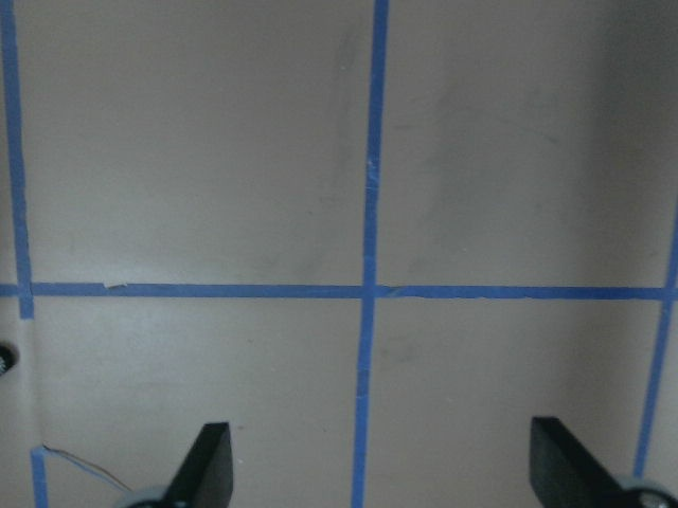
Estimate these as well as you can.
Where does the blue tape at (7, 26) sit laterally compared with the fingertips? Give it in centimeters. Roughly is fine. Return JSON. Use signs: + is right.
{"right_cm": -23}
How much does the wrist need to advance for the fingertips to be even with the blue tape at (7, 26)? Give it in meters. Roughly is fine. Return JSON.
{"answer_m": 0.17}
